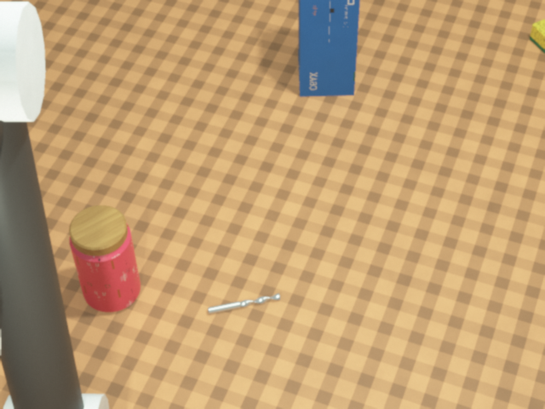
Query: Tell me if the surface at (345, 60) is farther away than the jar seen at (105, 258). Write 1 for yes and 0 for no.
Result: 1
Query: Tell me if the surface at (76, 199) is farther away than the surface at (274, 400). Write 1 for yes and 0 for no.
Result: 1
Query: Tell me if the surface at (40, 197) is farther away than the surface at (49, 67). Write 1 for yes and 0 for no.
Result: 0
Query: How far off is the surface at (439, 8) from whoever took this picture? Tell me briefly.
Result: Somewhere near 1.59 m.
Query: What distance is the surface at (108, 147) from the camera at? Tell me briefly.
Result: Depth: 1.42 m.
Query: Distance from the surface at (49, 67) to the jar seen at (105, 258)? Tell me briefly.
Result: Close to 0.45 m.
